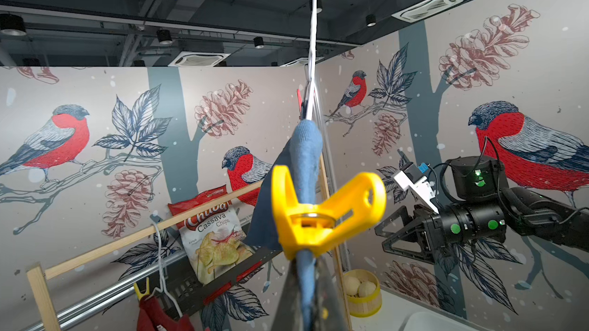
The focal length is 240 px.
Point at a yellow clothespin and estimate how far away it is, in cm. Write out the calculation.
Position in the image: (304, 222)
Opposite edges: (273, 212), (384, 212)
Span in the image = 384 - 273 = 111 px
Real span: about 3.4 cm
Distance = focal length * real span / span in the image = 240 * 3.4 / 111 = 7.4 cm
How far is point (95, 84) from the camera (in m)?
0.601
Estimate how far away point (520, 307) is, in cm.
71.6
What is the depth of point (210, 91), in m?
0.807
